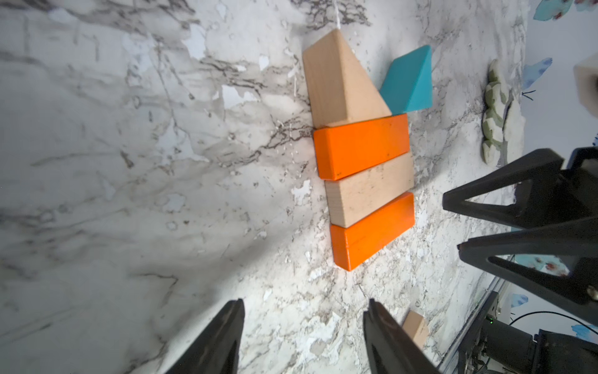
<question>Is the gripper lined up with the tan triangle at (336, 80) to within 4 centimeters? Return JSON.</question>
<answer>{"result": false}</answer>
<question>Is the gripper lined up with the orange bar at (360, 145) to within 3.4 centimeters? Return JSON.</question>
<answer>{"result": false}</answer>
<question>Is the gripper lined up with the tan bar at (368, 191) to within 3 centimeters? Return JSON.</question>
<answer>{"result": false}</answer>
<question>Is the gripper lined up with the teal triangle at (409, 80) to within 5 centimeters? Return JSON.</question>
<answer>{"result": false}</answer>
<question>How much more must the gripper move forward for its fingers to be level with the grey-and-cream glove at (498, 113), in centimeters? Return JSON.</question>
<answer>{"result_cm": 27.8}</answer>
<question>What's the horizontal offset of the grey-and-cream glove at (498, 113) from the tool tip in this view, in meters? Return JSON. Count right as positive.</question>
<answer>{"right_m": 0.305}</answer>
